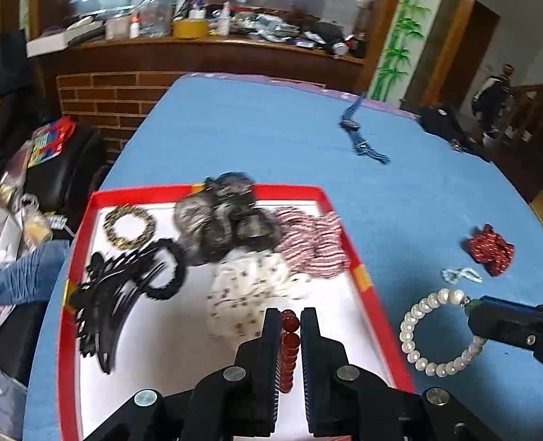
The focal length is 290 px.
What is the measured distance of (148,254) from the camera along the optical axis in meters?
0.23

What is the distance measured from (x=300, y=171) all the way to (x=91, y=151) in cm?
82.1

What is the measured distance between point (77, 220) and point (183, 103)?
513 millimetres

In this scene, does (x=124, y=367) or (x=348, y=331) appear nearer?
(x=124, y=367)

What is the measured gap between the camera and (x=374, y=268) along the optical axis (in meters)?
0.30

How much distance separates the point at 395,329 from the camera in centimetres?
25.0

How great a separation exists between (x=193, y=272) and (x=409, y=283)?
0.763 feet

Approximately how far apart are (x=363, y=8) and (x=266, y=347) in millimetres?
1073

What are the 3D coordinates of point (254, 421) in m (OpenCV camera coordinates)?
(-0.006, 0.054, 0.064)

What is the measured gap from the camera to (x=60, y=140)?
0.73 meters

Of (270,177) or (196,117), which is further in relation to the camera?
(196,117)

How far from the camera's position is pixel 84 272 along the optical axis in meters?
0.22

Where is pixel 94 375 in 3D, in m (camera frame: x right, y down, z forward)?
(-0.141, 0.116, 0.169)

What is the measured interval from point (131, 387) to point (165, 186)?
200 mm

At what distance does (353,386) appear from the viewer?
6.8 centimetres

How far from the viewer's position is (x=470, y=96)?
3.70 m

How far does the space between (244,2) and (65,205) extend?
2.857 feet

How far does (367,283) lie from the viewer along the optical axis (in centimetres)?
25.4

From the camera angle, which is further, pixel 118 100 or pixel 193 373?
pixel 118 100

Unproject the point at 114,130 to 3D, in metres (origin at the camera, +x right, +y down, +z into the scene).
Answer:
(-0.581, -0.340, 0.918)

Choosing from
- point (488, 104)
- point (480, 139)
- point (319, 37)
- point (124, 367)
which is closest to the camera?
point (124, 367)

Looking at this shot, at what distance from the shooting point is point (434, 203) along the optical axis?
42.5 cm

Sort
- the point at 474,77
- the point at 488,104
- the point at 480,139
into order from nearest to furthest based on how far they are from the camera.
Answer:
1. the point at 488,104
2. the point at 480,139
3. the point at 474,77
